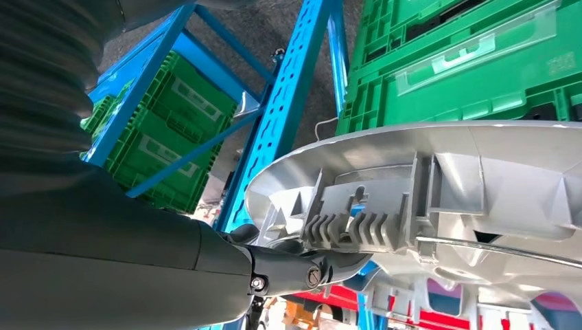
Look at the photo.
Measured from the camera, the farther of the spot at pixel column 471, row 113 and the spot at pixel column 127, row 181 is the spot at pixel column 127, row 181.
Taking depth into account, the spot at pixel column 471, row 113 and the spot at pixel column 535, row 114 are 6 cm apart.
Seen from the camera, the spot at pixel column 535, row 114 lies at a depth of 28 cm.
